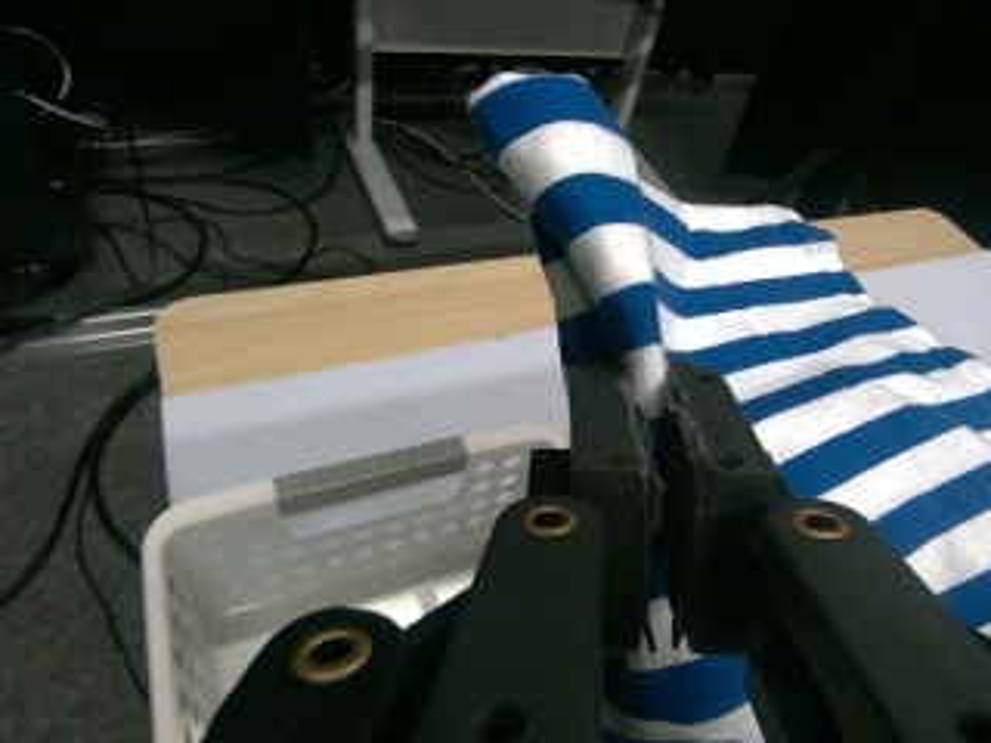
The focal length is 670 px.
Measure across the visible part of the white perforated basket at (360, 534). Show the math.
Actual size ≈ 16.9 cm
Edge pixels: (149, 642), (540, 427)
Size in pixels = √((540 − 149)² + (642 − 427)²) = 446 px
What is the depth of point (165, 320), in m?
0.42
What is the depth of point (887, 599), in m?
0.06
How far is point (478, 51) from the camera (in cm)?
168.7
